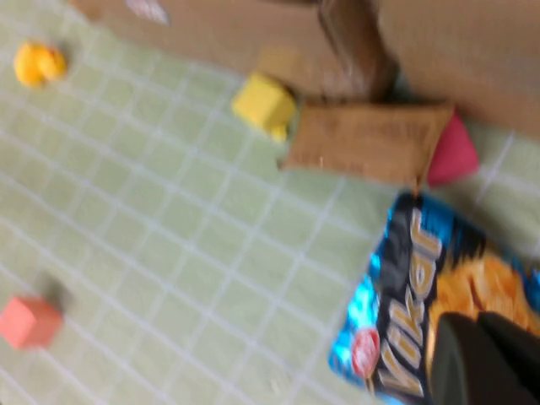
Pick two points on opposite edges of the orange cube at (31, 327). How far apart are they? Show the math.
Physical span ≈ 4.6 cm
Opposite edges: (31, 298), (31, 347)
Apparent span = 347 - 298 = 49 px
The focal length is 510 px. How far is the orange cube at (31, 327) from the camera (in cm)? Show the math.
Distance = focal length · physical span / apparent span = 510 · 4.6 / 49 = 47.9 cm
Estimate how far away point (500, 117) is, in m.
0.346
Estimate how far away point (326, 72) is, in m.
0.356
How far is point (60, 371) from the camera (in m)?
0.486
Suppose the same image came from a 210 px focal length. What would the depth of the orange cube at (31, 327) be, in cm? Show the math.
Distance = focal length · physical span / apparent span = 210 · 4.6 / 49 = 19.7 cm
